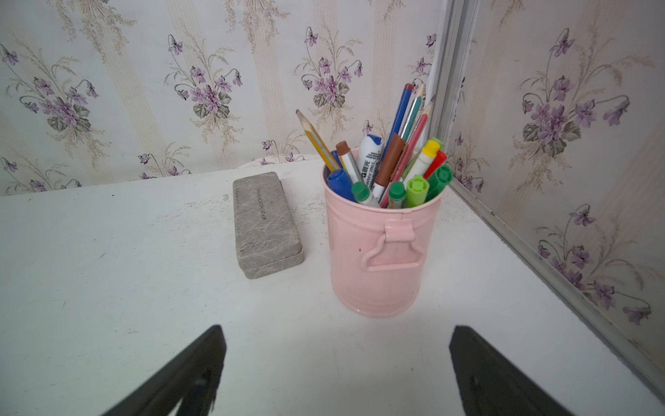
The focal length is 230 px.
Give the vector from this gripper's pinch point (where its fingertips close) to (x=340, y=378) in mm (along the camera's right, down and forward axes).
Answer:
(4, 73, 85)

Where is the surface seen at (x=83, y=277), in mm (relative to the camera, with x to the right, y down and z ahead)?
(-287, 75, 265)

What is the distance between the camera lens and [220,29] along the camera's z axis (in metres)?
0.376

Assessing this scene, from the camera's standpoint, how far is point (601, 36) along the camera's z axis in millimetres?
240

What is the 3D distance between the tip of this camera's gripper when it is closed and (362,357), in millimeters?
117

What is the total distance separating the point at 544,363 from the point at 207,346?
0.789 feet

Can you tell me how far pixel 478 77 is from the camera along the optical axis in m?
0.421

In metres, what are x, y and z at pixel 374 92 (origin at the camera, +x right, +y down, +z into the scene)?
(0.079, -0.213, 0.466)

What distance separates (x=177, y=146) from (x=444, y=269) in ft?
1.642

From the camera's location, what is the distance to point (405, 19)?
1.344 ft

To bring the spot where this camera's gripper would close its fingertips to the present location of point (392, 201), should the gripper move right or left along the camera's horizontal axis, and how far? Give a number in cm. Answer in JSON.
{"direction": "right", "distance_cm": 4.0}

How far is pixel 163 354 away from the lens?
199mm

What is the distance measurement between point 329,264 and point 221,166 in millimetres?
348

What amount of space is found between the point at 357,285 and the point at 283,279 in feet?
0.299

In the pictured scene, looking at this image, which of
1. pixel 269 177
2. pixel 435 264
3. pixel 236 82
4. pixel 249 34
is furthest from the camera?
pixel 236 82

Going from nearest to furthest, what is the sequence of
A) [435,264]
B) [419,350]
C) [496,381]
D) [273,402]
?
1. [496,381]
2. [273,402]
3. [419,350]
4. [435,264]

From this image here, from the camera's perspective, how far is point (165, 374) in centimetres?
6.8

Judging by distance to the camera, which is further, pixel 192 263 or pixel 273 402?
pixel 192 263

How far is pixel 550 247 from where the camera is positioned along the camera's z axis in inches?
12.40

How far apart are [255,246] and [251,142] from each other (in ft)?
0.963

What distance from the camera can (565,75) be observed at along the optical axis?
279mm

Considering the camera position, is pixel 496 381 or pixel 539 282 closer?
pixel 496 381

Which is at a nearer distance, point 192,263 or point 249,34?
point 192,263

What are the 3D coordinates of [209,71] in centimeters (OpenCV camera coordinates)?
(-21.8, -21.7, 40.3)

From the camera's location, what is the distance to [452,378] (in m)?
0.177

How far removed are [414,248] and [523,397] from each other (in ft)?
0.370

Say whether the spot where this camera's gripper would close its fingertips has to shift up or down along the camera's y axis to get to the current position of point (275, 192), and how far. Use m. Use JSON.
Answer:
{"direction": "up", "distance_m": 0.069}
